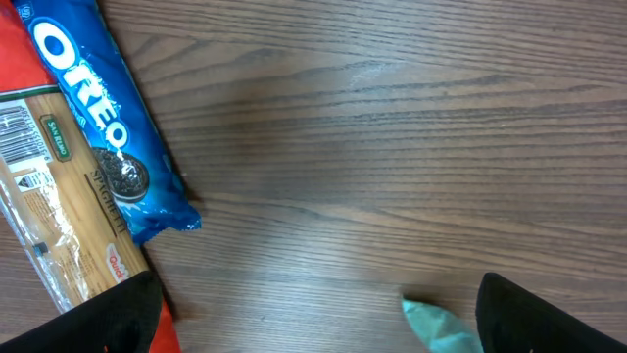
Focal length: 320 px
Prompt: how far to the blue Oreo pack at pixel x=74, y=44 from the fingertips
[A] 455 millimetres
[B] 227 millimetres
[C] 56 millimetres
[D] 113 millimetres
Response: [B] 227 millimetres

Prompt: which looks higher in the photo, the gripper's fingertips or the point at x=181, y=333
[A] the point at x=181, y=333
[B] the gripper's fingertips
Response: [B] the gripper's fingertips

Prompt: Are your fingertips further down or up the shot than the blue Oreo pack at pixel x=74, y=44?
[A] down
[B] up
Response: [A] down

